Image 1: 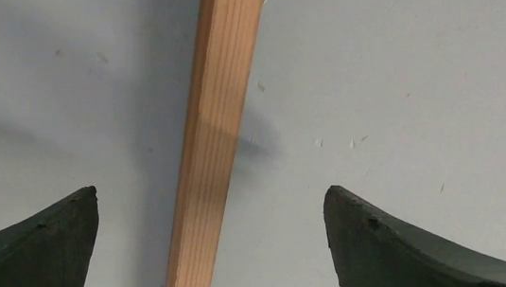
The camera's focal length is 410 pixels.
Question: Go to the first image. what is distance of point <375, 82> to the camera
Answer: about 16.0 cm

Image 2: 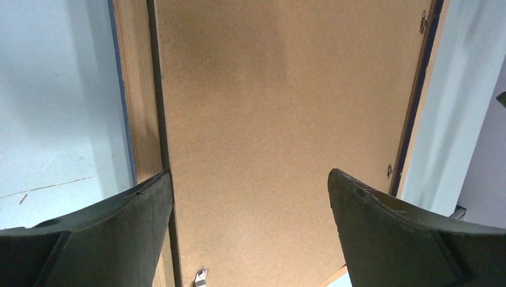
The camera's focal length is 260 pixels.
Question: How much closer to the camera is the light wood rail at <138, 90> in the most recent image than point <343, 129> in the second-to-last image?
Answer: 3.5 cm

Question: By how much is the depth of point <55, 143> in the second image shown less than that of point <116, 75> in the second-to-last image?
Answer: 2.5 cm

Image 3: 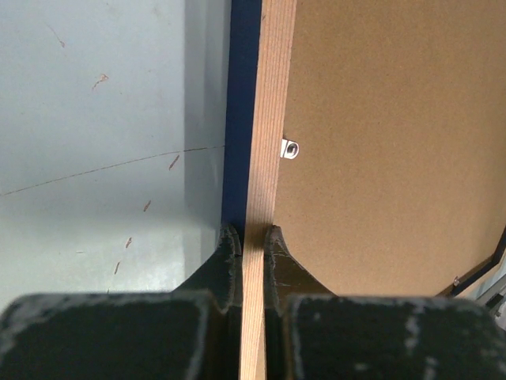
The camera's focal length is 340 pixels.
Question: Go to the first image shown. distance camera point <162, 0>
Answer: about 14.7 cm

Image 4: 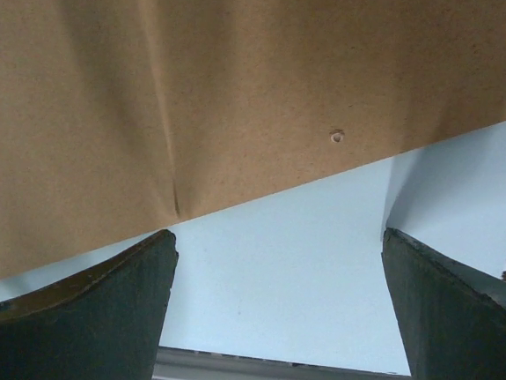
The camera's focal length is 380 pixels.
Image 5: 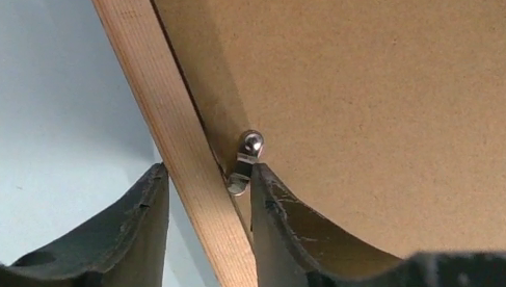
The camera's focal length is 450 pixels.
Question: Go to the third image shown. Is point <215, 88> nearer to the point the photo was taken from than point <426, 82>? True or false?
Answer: true

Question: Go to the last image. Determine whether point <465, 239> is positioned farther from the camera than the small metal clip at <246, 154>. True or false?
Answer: true

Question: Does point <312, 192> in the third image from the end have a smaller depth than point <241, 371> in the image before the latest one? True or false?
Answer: true

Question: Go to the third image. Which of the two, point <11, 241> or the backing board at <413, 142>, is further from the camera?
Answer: the backing board at <413, 142>

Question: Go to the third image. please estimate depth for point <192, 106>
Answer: about 12.6 cm

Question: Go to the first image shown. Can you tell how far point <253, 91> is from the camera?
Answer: about 16.1 cm

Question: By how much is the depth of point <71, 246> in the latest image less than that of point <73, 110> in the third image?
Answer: 2.4 cm

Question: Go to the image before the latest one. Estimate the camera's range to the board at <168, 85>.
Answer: about 13.1 cm

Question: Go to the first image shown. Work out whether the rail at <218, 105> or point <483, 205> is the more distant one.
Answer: point <483, 205>

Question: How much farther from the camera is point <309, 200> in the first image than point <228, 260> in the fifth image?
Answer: 2.4 cm

